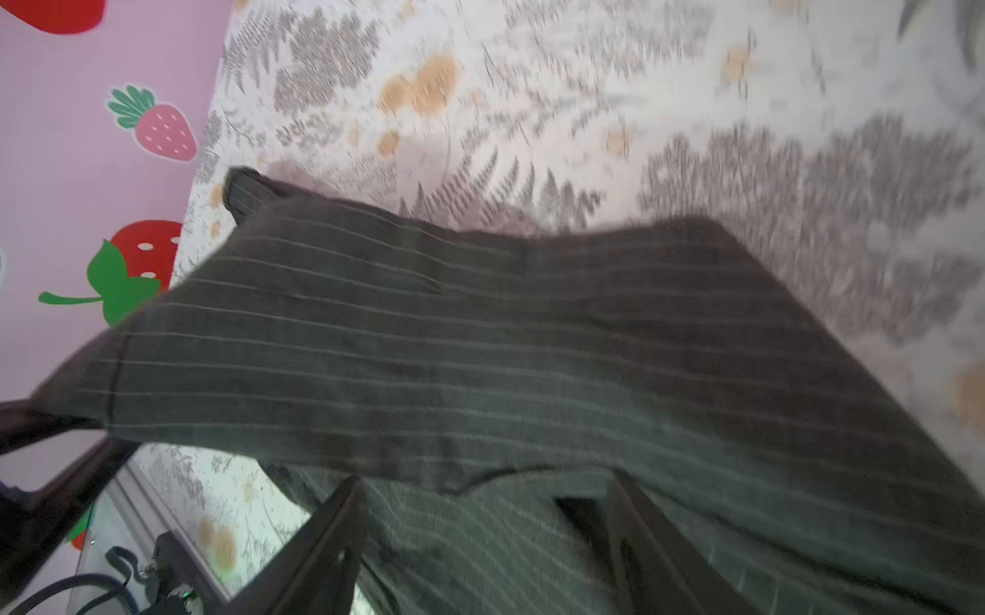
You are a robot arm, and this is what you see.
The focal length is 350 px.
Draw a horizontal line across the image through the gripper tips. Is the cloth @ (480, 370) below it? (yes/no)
no
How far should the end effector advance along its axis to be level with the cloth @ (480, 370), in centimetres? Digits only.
7.9
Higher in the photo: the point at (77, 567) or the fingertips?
the fingertips
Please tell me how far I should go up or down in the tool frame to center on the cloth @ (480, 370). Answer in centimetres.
down 2.0
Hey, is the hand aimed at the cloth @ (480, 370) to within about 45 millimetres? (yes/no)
yes
